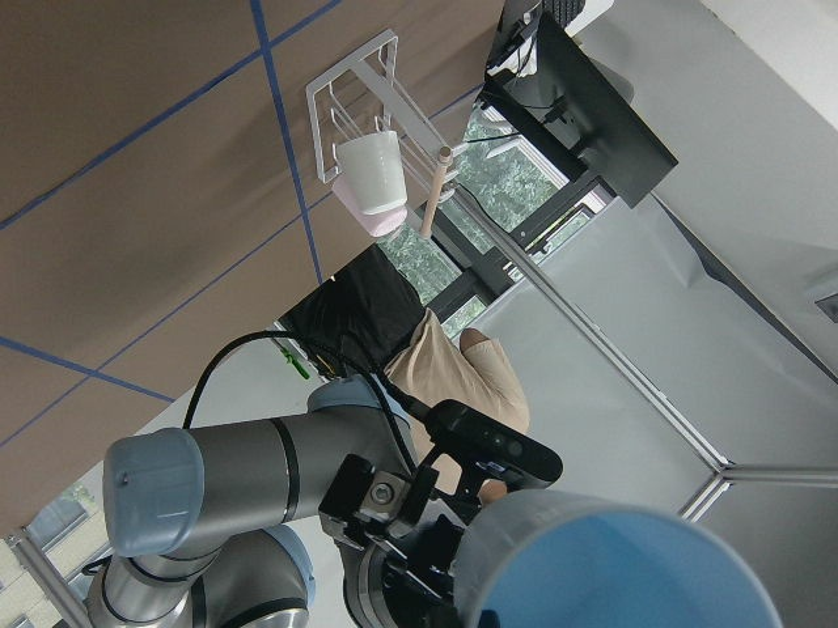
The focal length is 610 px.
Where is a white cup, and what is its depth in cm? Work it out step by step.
Location: (371, 157)
Opposite edges: (365, 136), (381, 212)
Size in pixels = sqrt((381 - 365)^2 + (212 - 136)^2) = 78 px
True size: about 8.6 cm
Depth = focal length * true size / size in pixels = 610 * 8.6 / 78 = 67.3 cm
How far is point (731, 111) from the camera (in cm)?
227.2
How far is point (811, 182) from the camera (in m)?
2.200
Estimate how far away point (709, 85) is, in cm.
226.8
